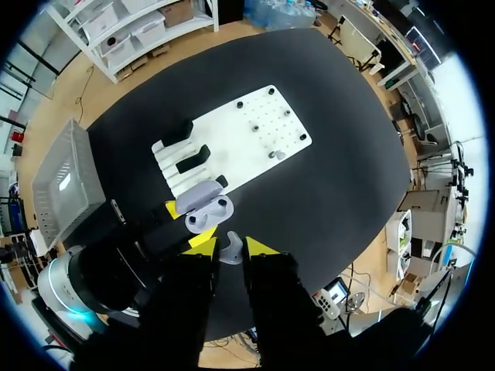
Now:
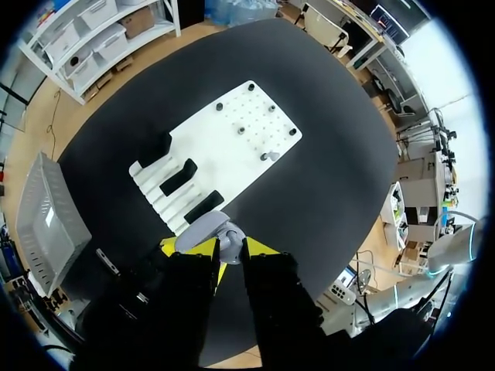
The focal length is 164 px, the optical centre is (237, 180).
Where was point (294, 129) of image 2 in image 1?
[304, 135]
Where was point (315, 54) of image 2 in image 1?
[340, 67]
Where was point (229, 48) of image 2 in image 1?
[257, 52]
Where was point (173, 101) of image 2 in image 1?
[200, 94]
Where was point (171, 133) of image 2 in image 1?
[193, 121]
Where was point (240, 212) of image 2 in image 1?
[243, 200]
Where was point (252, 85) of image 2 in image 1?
[272, 89]
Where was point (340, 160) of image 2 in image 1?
[347, 172]
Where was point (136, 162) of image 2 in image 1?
[159, 141]
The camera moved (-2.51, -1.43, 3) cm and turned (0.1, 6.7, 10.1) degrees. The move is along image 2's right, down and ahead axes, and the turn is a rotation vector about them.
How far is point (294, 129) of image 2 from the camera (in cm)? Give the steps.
In image 1: (304, 135)
Lens distortion: too large to triangulate
Depth by eye ≈ 28.3 cm
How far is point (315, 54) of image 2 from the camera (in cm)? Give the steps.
In image 1: (340, 67)
Lens distortion: too large to triangulate
Depth by eye ≈ 34.4 cm
